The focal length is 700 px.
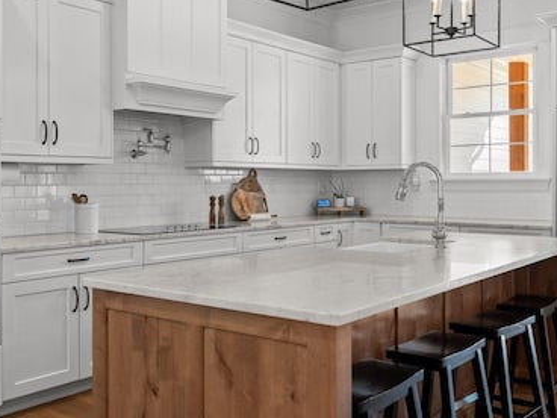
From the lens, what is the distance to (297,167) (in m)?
6.32

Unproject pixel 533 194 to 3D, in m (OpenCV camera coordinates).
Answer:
(2.20, -0.13, 6.13)

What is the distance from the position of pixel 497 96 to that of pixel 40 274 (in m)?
4.44

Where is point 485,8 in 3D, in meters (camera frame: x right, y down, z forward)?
(1.86, -1.81, 6.29)

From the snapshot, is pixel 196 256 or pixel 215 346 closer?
pixel 215 346

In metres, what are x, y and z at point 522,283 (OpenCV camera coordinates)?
(1.52, 0.46, 4.45)

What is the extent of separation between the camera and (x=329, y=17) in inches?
283

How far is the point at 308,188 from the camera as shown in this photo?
6994 mm

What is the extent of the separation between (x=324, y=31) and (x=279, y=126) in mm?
1630

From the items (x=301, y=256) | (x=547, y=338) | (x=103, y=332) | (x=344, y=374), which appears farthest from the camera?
(x=547, y=338)

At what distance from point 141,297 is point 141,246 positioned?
1981 millimetres

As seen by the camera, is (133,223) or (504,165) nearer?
(133,223)

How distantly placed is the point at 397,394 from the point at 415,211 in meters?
4.59

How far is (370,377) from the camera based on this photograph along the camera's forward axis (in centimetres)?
239

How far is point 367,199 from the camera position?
7099 millimetres

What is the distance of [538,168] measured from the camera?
6140 millimetres

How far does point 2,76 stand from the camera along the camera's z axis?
3587 mm

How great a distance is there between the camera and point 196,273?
8.66 feet

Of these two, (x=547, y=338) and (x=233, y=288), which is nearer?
(x=233, y=288)

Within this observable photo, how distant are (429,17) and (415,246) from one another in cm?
337

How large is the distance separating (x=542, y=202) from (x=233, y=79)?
9.35 ft

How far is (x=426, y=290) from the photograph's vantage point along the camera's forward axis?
2.34m

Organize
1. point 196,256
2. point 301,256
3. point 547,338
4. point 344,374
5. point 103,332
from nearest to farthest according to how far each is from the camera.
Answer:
point 344,374 < point 103,332 < point 301,256 < point 547,338 < point 196,256
